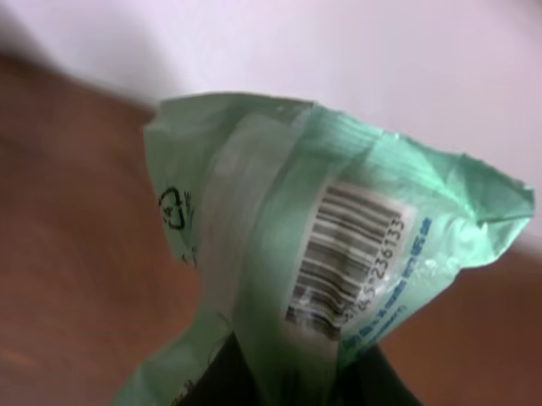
The depth of the point at column 484, row 115 is 486 millimetres.
Comparing how far the point at column 408, row 237 and the point at column 26, row 34 are from the camera, the farther is the point at column 26, row 34.
The point at column 32, row 178 lies at roughly 429 millimetres from the camera.
The nearer to the camera, of the point at column 62, row 303 and the point at column 307, row 238, is the point at column 307, row 238.
The distance between the lens and the point at column 29, row 171 is 430 millimetres.
